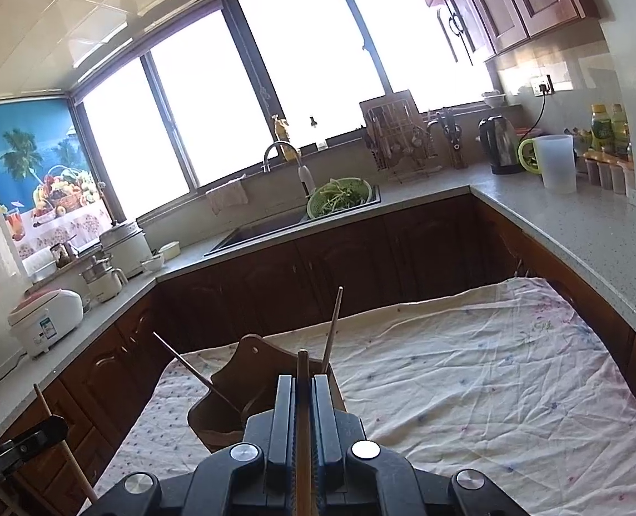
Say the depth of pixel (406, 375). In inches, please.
The depth is 18.0 inches.
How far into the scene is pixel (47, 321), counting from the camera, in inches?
40.2 inches from the camera.
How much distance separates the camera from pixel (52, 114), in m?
1.694 meters from the camera.
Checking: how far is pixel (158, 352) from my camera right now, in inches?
I'd estimate 54.1 inches.
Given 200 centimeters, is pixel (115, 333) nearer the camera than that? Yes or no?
Yes
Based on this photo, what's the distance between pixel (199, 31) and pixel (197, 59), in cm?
Somewhere around 20.6 centimeters.
